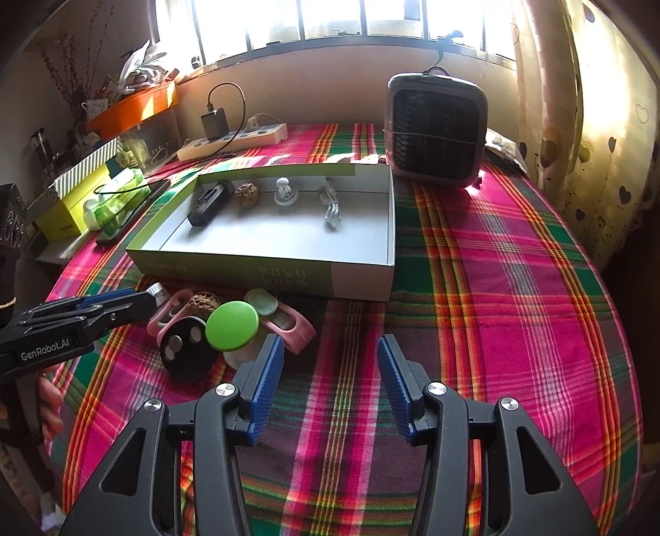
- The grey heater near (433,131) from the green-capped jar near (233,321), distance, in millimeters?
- ~258 millimetres
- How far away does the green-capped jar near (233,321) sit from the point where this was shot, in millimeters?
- ~135 millimetres
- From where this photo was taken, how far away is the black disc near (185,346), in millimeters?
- ~138 millimetres
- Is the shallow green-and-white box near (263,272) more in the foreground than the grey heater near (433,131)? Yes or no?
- yes
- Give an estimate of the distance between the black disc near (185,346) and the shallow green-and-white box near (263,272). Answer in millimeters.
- ~73 millimetres
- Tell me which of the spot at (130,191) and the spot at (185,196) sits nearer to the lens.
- the spot at (185,196)
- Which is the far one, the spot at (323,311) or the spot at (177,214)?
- the spot at (177,214)
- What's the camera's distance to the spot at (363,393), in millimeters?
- ~131 millimetres
